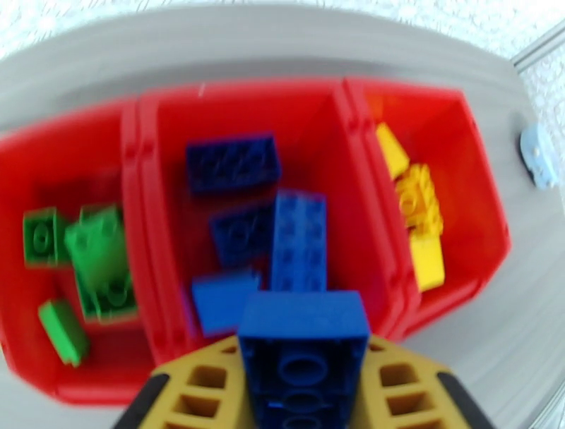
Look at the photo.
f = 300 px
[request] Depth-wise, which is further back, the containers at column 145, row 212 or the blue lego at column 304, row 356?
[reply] the containers
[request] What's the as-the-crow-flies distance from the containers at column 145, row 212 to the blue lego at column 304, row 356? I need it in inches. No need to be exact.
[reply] 4 in
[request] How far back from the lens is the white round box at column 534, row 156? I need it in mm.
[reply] 309 mm
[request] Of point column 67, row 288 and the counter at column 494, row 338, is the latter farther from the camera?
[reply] yes
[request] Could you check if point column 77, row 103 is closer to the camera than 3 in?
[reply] no
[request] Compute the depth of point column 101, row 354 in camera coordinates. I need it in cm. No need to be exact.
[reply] 16 cm
